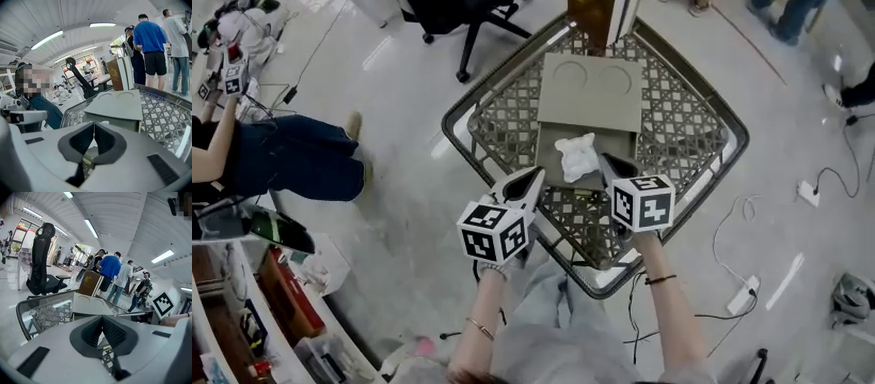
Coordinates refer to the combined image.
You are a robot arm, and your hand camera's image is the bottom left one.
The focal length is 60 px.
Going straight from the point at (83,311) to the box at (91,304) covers 8 cm.
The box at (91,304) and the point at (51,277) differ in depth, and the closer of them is the box at (91,304).
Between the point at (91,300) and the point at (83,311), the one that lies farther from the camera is the point at (91,300).
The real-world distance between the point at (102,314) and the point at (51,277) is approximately 115 cm.
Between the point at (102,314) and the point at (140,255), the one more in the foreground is the point at (102,314).
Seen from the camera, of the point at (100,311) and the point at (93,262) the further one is the point at (93,262).
